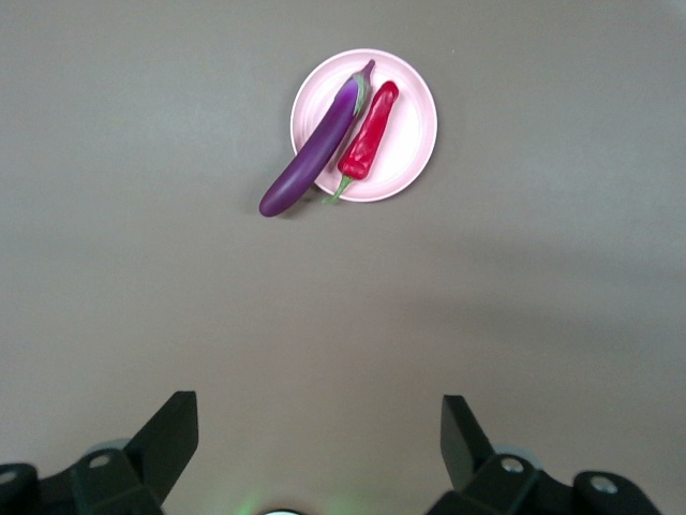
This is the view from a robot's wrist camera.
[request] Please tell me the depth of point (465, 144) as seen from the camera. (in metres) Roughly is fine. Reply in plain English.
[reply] It's roughly 0.58 meters from the lens.
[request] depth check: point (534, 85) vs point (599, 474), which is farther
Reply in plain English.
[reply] Looks like point (534, 85).
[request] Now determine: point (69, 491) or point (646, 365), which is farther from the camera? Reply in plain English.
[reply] That's point (646, 365).
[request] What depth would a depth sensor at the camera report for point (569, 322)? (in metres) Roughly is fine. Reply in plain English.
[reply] Somewhere near 0.62 meters.
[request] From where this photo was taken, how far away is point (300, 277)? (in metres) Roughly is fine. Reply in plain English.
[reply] It's about 0.63 meters away.
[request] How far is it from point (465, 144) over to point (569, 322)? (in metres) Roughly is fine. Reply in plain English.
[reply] Around 0.31 meters, point to point.
